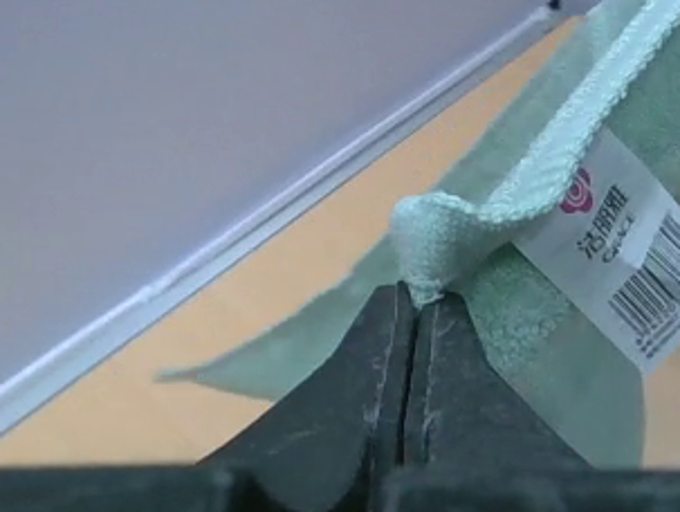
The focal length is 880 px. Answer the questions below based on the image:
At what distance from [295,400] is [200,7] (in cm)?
60.7

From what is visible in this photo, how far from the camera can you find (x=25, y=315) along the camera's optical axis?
2.341 feet

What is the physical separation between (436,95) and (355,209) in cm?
17.3

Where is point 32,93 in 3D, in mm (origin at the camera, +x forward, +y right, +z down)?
(609, -203, -109)

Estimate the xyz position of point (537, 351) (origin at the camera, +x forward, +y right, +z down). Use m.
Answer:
(0.143, 0.033, 0.016)

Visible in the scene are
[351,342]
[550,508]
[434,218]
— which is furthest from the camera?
[434,218]

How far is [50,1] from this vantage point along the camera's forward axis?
581 millimetres

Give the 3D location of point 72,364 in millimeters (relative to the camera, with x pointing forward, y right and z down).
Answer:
(744, -212, 86)

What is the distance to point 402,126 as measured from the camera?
34.40 inches

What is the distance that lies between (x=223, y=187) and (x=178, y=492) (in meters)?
0.76

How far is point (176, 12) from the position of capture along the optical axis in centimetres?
64.9

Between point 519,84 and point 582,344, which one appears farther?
point 519,84

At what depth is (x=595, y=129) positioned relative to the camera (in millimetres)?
147

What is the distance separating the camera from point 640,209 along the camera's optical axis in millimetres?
148

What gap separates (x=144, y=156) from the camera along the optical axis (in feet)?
2.32

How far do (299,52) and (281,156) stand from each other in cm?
10.2

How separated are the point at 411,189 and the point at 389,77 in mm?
122

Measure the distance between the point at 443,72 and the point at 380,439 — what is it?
33.63 inches

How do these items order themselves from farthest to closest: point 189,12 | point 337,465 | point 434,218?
point 189,12 → point 434,218 → point 337,465

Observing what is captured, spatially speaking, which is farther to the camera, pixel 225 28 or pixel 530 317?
pixel 225 28

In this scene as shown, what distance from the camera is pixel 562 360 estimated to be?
145 millimetres

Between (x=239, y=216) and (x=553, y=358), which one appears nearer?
(x=553, y=358)

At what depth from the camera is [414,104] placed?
2.907 ft
